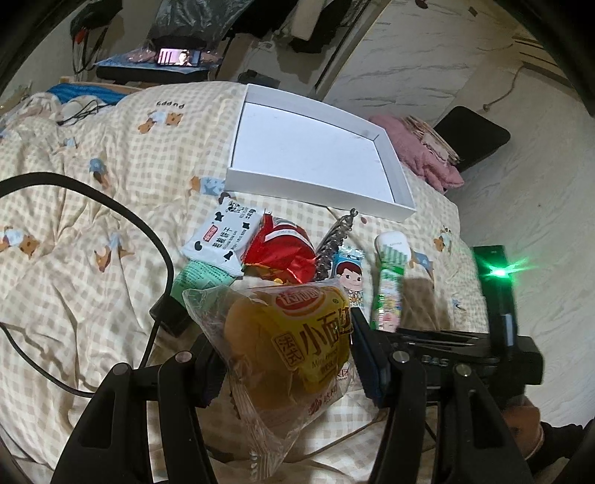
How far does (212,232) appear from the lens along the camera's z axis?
19.5 centimetres

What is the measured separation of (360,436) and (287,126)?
0.41 m

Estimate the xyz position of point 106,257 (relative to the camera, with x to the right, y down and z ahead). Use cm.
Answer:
(-18.9, 0.4, 17.7)

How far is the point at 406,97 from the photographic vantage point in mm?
987

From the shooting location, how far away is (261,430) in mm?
73

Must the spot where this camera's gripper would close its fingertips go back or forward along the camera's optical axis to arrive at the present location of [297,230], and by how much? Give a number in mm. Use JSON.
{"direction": "forward", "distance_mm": 76}

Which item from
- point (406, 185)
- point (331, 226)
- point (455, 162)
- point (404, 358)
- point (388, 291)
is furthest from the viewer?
point (455, 162)

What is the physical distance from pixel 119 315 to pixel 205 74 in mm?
910

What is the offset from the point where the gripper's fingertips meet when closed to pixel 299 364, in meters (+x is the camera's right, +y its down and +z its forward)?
(0.003, 0.008, -0.050)

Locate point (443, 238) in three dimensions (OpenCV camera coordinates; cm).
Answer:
(30.7, -3.0, 38.8)

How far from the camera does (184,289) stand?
0.17 meters

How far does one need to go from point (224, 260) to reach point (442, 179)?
0.84 metres

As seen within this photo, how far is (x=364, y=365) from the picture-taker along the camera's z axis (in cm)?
8.0

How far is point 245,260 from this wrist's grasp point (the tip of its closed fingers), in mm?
70

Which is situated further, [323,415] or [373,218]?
[373,218]

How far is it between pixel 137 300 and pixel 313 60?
181.7 centimetres

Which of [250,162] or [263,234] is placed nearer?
[263,234]

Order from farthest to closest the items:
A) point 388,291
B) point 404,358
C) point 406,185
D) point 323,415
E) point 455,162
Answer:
point 455,162 → point 406,185 → point 388,291 → point 323,415 → point 404,358

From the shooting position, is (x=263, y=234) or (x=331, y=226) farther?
(x=331, y=226)

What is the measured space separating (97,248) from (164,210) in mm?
92

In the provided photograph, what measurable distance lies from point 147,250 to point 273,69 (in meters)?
1.80

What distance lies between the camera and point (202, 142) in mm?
279

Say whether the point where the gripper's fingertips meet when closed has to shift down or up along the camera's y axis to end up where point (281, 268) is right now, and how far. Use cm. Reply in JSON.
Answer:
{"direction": "up", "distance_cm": 2.3}

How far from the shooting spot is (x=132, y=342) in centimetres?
14.1

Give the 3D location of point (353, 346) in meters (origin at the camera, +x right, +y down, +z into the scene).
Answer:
(0.029, 0.043, 0.097)

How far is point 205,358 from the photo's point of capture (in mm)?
75

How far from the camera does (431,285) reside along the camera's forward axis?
11.18 inches
